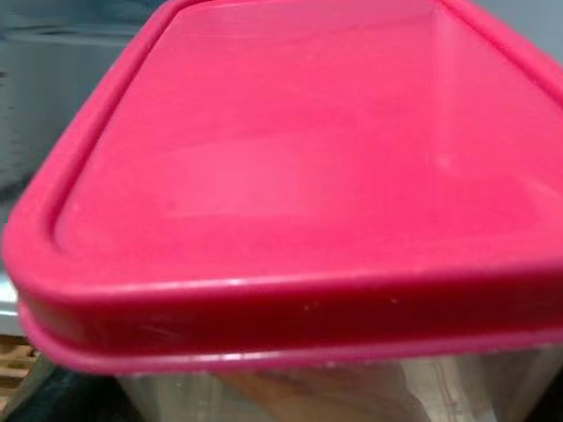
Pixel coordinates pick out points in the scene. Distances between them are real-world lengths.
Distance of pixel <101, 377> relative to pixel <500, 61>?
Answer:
2.9 inches.
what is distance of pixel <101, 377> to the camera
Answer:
2.4 inches.
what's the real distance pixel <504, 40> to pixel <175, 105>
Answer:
2.0 inches.
